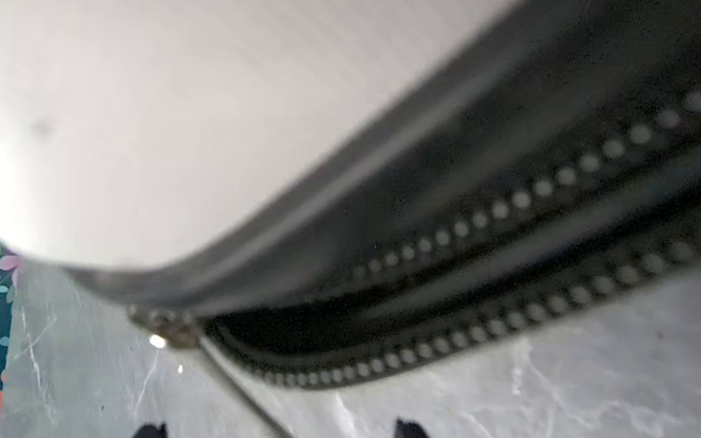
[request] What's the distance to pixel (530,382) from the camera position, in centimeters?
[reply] 17.2 cm
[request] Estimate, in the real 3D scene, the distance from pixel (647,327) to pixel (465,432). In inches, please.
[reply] 2.5 in
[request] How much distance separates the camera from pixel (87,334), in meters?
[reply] 0.402 m
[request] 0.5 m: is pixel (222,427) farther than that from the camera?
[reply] no
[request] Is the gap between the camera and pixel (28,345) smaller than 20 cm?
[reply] no
